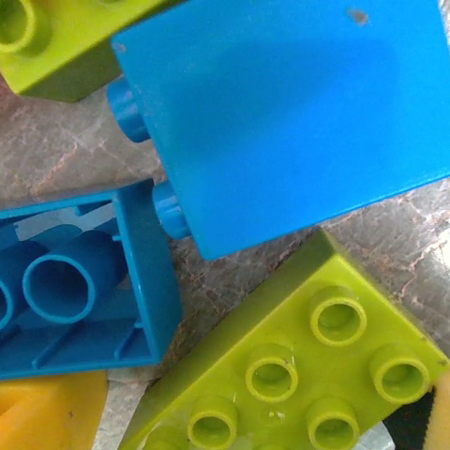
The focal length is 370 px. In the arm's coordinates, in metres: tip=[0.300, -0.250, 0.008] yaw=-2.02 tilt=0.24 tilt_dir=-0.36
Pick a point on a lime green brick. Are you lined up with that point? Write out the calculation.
Lime green brick: at (297, 373)
Spot straight below the gripper: (248, 362)
Gap right in the picture ~ 0.010 m
Gap up in the picture ~ 0.011 m (as if seen from straight overhead; perspective puts the point's pixel below the landing spot)
Picture right, in the arm's axes = (cos(yaw), sin(yaw)) = (cos(-2.02), sin(-2.02)) = (-0.434, -0.901)
Picture up, in the arm's axes = (-sin(yaw), cos(yaw)) = (0.901, -0.434)
Move = gap right * picture right + gap up * picture up = 0.010 * (-0.434, -0.901) + 0.011 * (0.901, -0.434) = (0.006, -0.014) m
New position = tip + move = (0.300, -0.250) + (0.006, -0.014) = (0.306, -0.264) m
Length of the move = sqrt(0.006**2 + (-0.014)**2) = 0.015 m
Lined up (within 0.02 m)? 0.015 < 0.02, so yes
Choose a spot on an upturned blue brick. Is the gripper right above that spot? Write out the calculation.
Upturned blue brick: at (42, 291)
Spot straight below the gripper: (248, 362)
Gap right in the picture ~ -0.039 m
Gap up in the picture ~ 0.027 m
Picture right, in the arm's axes = (cos(yaw), sin(yaw)) = (cos(-2.02), sin(-2.02)) = (-0.434, -0.901)
Picture up, in the arm's axes = (-sin(yaw), cos(yaw)) = (0.901, -0.434)
Move = gap right * picture right + gap up * picture up = -0.039 * (-0.434, -0.901) + 0.027 * (0.901, -0.434) = (0.041, 0.023) m
New position = tip + move = (0.300, -0.250) + (0.041, 0.023) = (0.341, -0.227) m
Length of the move = sqrt(0.041**2 + 0.023**2) = 0.047 m
Lined up (within 0.02 m)? 0.047 >= 0.02, so no
